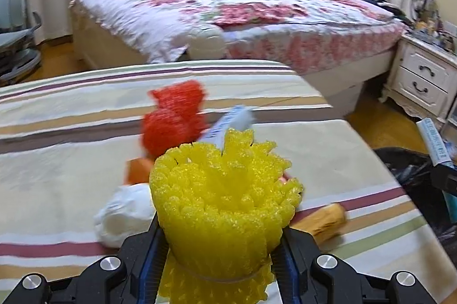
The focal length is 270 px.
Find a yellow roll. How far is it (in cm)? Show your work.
Position in the image: (225, 207)
Opposite edges: (164, 231), (290, 221)
Size in the image = √((290 - 164)² + (231 - 221)²) = 126 px
True size ≈ 4.3 cm
Distance from the camera = focal length × true size / size in the image = 270 × 4.3 / 126 = 9.2 cm
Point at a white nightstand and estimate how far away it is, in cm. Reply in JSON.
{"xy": [425, 80], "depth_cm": 138.9}
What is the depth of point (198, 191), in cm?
9.1
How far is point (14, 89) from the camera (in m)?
0.351
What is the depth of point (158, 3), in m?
0.796
